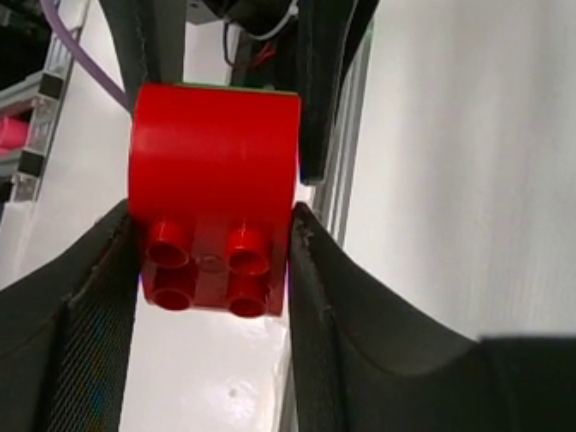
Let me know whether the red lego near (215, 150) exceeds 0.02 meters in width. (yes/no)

Yes

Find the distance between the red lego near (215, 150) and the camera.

~12.7 centimeters

